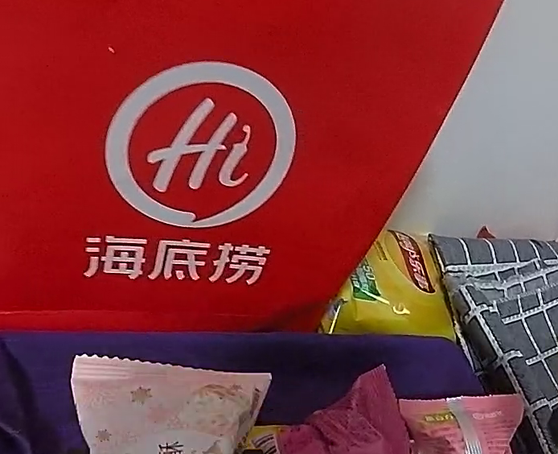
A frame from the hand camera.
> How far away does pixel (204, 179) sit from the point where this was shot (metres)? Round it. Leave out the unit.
0.22
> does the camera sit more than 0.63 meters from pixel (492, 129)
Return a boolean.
False
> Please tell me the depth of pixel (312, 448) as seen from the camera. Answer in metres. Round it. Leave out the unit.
0.23
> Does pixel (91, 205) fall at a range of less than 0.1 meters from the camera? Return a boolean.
False
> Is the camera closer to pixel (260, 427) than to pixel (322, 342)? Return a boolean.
True
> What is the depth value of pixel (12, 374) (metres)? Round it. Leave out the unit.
0.22
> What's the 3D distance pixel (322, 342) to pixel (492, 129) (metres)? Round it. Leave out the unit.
0.27
